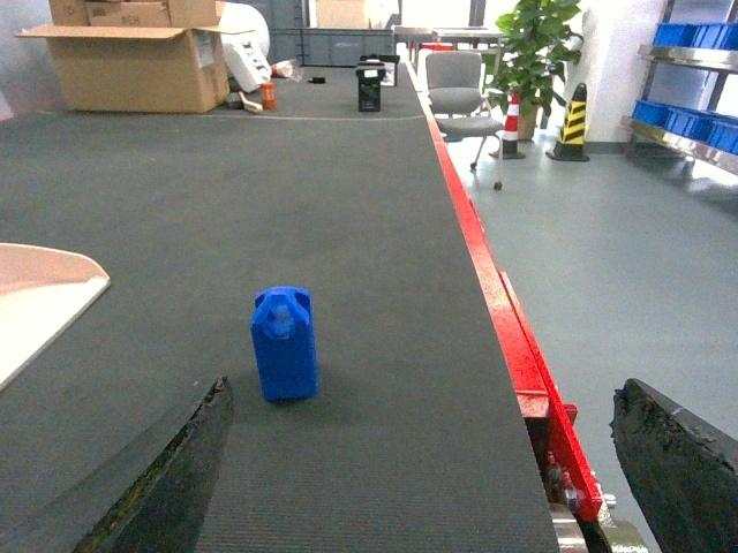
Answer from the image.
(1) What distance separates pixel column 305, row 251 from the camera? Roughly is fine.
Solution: Close to 66 cm.
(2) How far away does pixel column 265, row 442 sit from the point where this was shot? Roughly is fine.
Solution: 36 cm, roughly.
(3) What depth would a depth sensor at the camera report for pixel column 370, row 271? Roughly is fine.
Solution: Estimated at 61 cm.
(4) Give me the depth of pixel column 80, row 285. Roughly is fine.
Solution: About 55 cm.
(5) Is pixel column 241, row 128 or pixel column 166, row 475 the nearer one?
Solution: Going with pixel column 166, row 475.
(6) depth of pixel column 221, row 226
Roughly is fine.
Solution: 73 cm or so.
